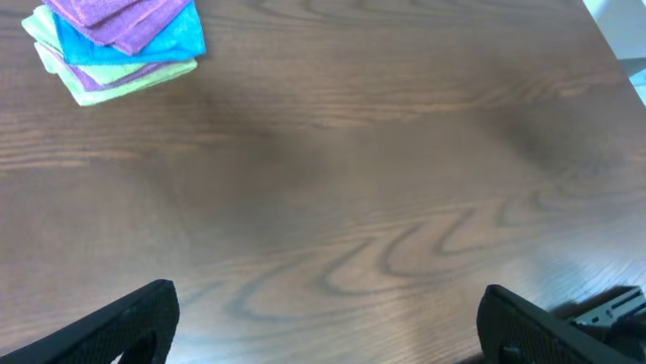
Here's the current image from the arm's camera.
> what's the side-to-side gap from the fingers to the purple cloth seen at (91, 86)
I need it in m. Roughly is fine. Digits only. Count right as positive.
-0.28
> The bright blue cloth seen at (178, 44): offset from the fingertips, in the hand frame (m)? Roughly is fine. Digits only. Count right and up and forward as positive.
-0.18, 0.05, 0.37
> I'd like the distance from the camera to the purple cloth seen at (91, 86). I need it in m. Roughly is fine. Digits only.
0.39
